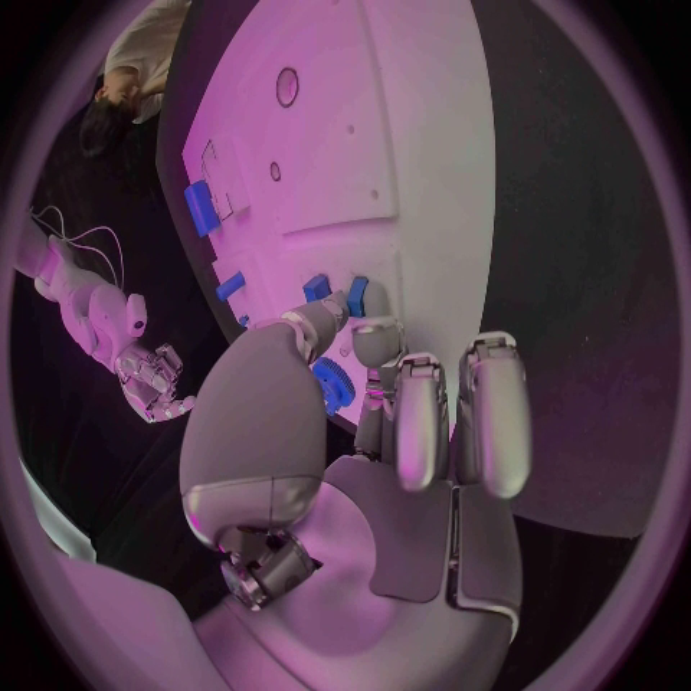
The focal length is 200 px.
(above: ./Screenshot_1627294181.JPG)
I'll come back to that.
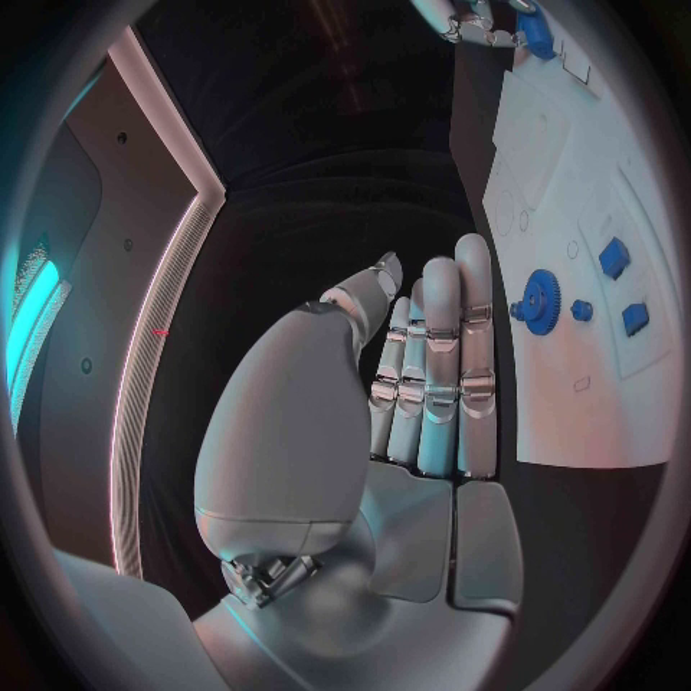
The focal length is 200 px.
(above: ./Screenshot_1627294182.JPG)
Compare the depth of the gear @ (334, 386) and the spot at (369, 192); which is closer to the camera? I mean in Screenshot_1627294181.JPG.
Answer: Going with the spot at (369, 192).
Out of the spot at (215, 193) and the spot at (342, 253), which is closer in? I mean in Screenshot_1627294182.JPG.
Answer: The spot at (342, 253), it seems.
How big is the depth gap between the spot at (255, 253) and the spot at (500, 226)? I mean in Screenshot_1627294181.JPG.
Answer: 5.2 in behind.
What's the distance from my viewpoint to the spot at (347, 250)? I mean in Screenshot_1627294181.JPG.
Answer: 4.9 in or so.
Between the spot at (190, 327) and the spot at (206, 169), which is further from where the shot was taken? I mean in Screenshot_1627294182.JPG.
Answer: The spot at (206, 169) is further.
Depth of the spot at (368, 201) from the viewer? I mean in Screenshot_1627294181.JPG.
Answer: I'd estimate 3.9 in.
